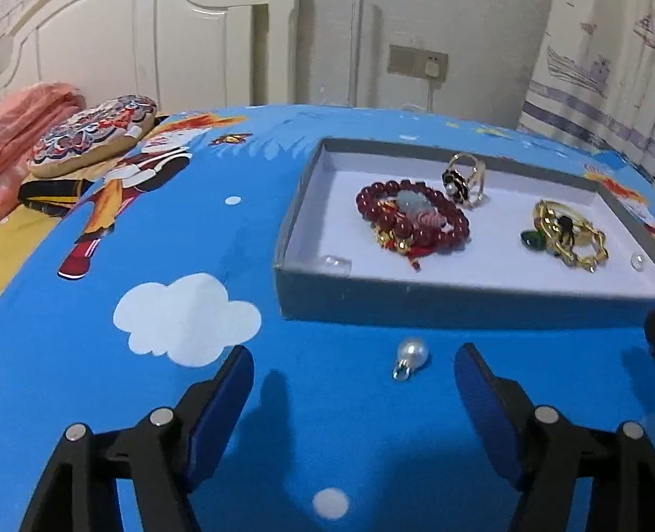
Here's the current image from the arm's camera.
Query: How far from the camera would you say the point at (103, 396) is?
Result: Looks like 12.0 centimeters.
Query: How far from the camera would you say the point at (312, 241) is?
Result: Looks like 19.8 centimeters.
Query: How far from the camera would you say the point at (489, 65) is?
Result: Looks like 76.5 centimeters.
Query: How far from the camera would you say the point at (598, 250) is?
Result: Looks like 19.2 centimeters.
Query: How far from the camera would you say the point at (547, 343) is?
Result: Looks like 14.6 centimeters.
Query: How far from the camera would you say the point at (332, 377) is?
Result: Looks like 13.6 centimeters.
